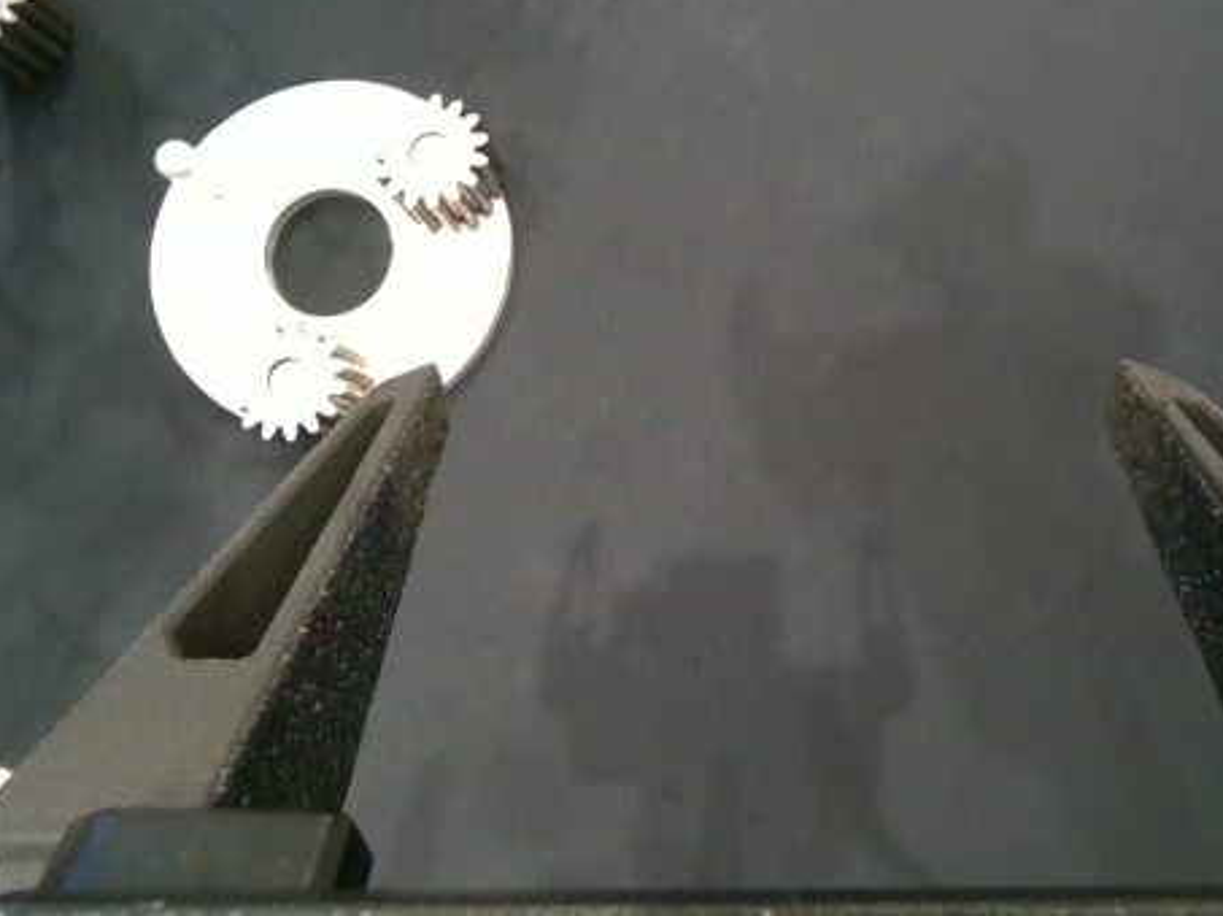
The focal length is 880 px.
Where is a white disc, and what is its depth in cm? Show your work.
Location: (295, 149)
Opposite edges: (151, 268), (506, 214)
Span in pixels = sqrt((506 - 151)^2 + (268 - 214)^2) = 359 px
Physical span ≈ 13.9 cm
Depth = focal length * physical span / span in pixels = 880 * 13.9 / 359 = 34.1 cm
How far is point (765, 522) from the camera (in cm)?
32.2
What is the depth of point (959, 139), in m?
0.337
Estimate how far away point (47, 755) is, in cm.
7.0
